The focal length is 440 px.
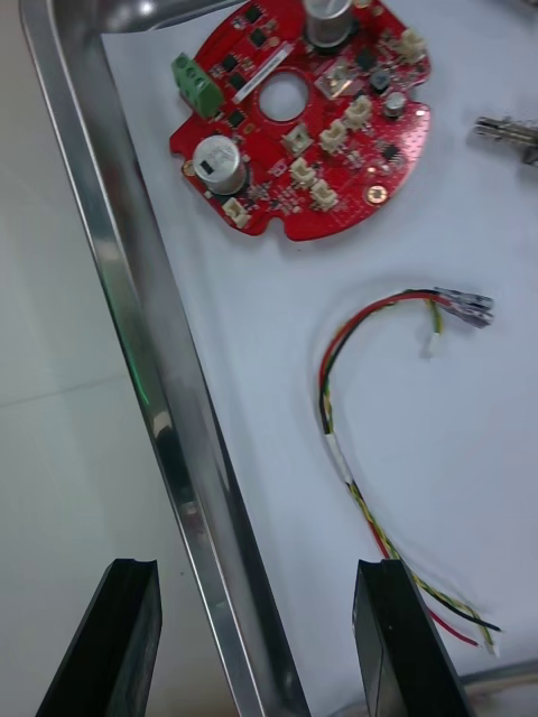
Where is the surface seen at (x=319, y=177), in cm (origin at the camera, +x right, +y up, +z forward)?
(2.1, 6.3, 15.4)

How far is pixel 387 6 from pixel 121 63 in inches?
3.88

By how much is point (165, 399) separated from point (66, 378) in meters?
0.062

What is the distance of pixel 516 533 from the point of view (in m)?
0.190

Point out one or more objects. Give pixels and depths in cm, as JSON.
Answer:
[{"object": "board", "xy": [303, 123], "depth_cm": 15.5}]

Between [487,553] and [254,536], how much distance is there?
0.335 feet

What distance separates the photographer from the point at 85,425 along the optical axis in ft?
0.632

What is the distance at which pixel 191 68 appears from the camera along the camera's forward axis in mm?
150

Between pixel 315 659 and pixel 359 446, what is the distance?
0.339ft

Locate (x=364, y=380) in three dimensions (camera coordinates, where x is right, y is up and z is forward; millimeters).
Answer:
(43, -9, 181)

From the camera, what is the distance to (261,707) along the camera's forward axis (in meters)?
0.179

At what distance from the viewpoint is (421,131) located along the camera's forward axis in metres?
0.150

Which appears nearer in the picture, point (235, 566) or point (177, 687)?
point (235, 566)

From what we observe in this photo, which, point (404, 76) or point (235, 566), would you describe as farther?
point (235, 566)

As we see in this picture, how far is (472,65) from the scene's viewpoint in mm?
159

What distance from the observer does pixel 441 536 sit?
0.191 metres

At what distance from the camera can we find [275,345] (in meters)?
0.179

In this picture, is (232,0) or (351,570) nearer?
(232,0)
